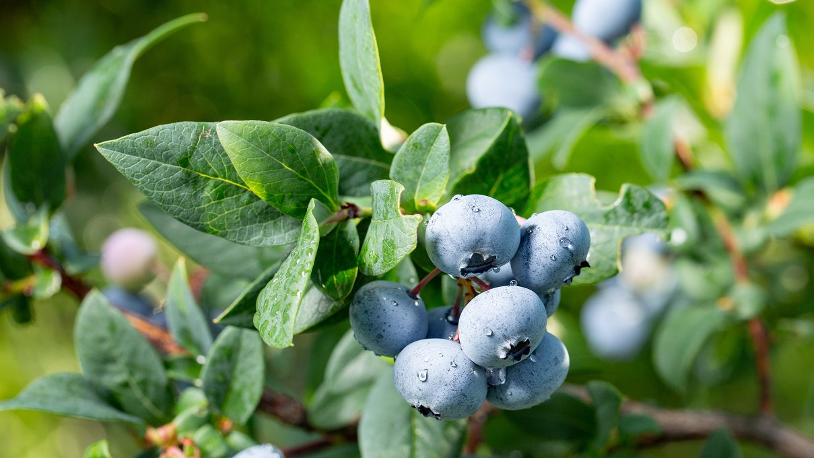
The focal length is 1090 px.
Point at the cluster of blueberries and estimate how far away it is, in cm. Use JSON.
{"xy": [488, 321], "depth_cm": 17.2}
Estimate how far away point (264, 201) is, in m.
0.193
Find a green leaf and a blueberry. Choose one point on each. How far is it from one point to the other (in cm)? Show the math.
Green leaf: at (198, 184), depth ≈ 18.8 cm
Blueberry: at (439, 379), depth ≈ 17.7 cm
Difference across the image ≈ 5.4 cm
Depth difference = 18.8 - 17.7 = 1.1 cm
Distance = √(difference across the image² + depth difference²) = √(5.4² + 1.1²) = 5.5 cm
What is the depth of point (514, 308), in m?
0.172
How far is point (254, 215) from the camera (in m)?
0.195
